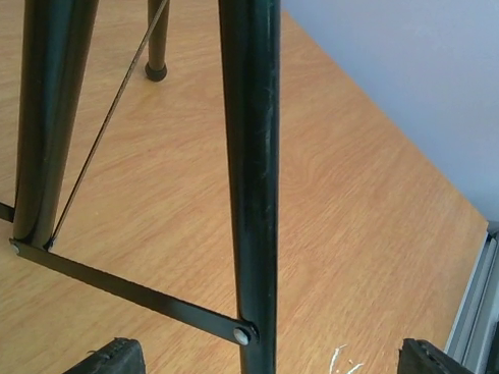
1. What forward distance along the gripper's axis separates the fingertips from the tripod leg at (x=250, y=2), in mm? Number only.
22
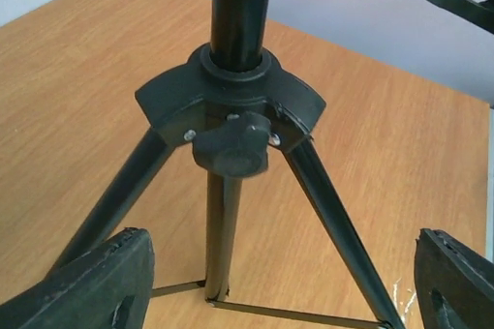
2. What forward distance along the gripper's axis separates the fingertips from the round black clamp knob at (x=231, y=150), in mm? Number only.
31
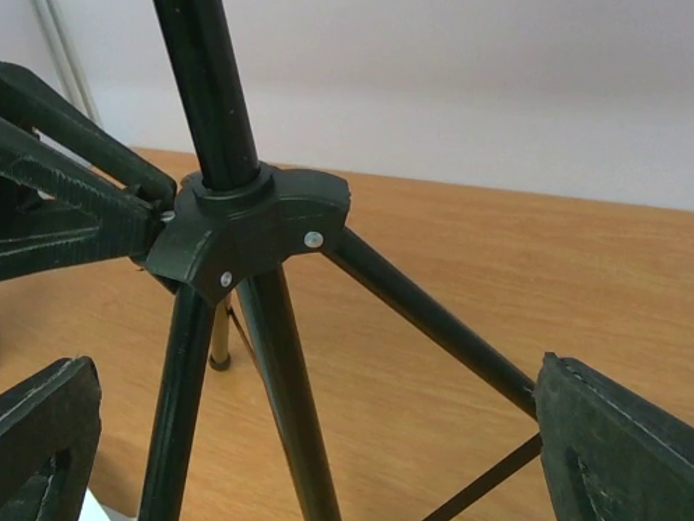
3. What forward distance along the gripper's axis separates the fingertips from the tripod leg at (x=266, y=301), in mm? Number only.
81
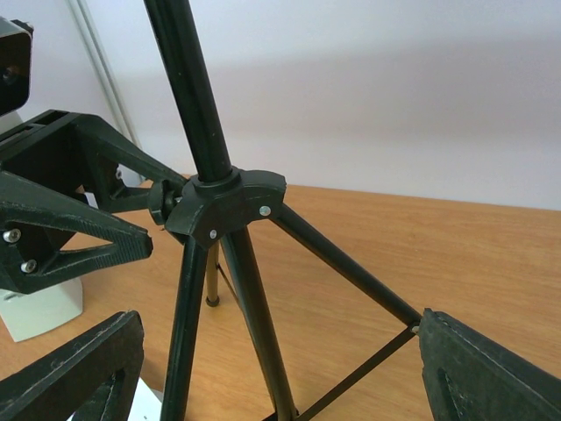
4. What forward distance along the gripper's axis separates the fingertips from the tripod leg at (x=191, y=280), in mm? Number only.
72
